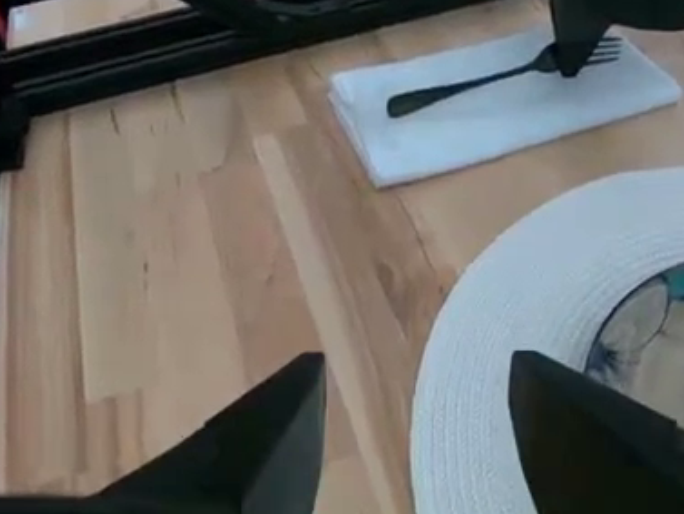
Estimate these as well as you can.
### How far does the point at [322, 155] lie from the point of view of this shot (cm)? Round it. Tell me briefly.
42cm, roughly.

### How far does the point at [6, 88] lie from the point of view of this shot (cm)? Round it. Tell me briefly.
46cm, roughly.

### How far does the point at [586, 100] lie from the point of view of this shot (cm)? Round it. Tell me briefly.
43cm, roughly.

### How far does the point at [149, 384] lie from the point of view of this shot (cm)? Round it. Tell me briefly.
32cm, roughly.

